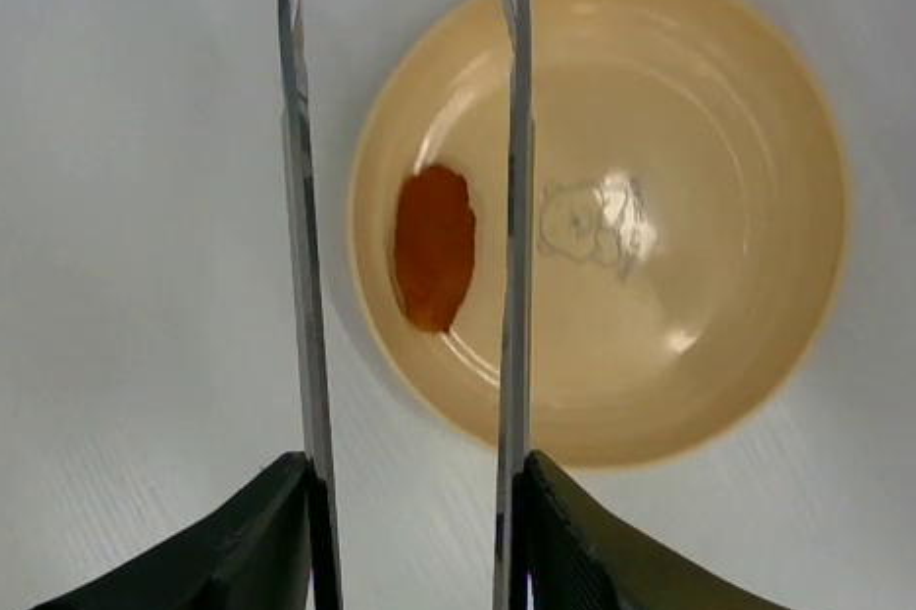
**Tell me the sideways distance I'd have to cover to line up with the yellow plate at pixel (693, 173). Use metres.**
Probably 0.116 metres right.

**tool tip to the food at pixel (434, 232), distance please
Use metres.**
approx 0.175 metres

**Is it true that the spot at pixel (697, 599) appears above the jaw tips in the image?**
No.

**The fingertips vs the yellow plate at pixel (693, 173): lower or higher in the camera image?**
The fingertips are lower in the camera image.

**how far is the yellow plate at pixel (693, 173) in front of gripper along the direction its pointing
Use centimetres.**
18.9 centimetres from the fingertips.

